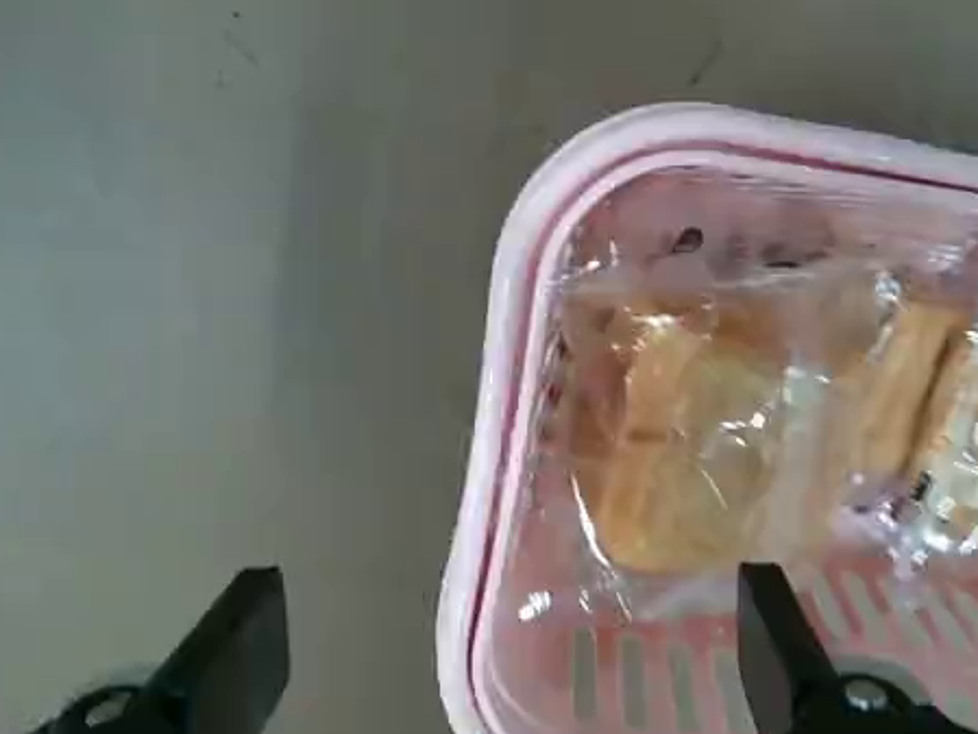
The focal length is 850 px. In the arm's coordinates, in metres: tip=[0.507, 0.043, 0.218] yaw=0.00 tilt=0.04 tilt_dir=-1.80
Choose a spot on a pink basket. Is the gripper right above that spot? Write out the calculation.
Pink basket: pixel (573, 704)
Where the gripper would land: (534, 455)
Error right in the image ≈ 0.009 m
Error up in the image ≈ -0.107 m
Image right, in the arm's axes = (cos(yaw), sin(yaw)) = (cos(0.00), sin(0.00)) = (1.000, 0.000)
Image up, in the arm's axes = (-sin(yaw), cos(yaw)) = (0.000, 1.000)
Move = error right · image right + error up · image up = 0.009 · (1.000, 0.000) + (-0.107) · (0.000, 1.000) = (0.009, -0.107) m
Target = tip + move = (0.507, 0.043) + (0.009, -0.107) = (0.516, -0.064) m
Length of the move = √(0.009² + (-0.107)²) = 0.107 m
Lined up (within 0.02 m)? 0.107 ≥ 0.02, so no
